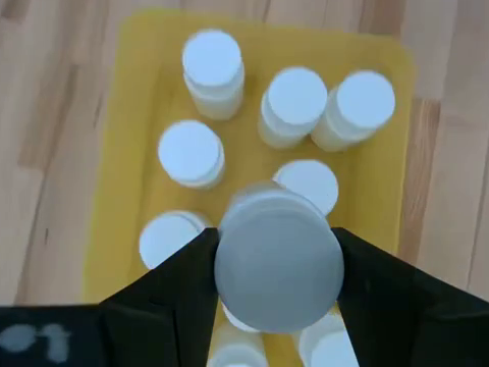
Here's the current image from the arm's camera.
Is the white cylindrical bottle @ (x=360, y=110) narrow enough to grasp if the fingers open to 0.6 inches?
Nope.
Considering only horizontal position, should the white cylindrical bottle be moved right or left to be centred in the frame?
left
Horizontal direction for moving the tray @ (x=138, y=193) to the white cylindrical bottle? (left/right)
right
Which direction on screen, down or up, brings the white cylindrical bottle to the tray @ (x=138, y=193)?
down
